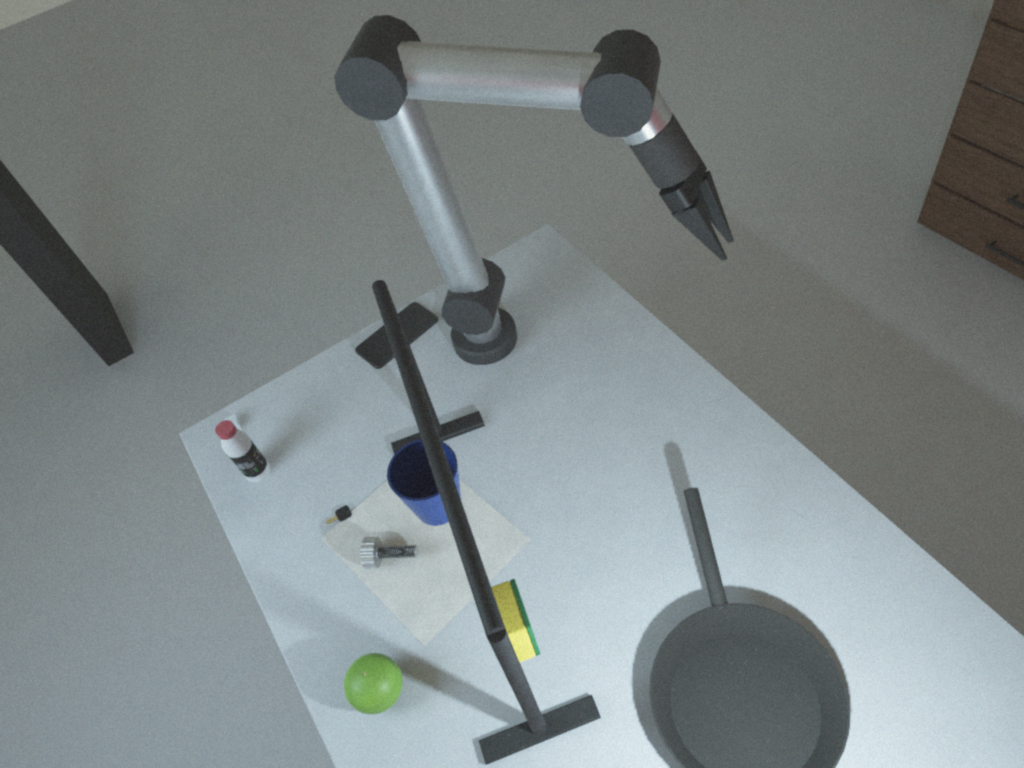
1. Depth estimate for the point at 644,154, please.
1.03 m
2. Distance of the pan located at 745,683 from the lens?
1.02 m
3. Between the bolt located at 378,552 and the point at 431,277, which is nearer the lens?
the bolt located at 378,552
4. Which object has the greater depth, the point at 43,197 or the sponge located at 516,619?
the point at 43,197
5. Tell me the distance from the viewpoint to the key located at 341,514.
1.26 m
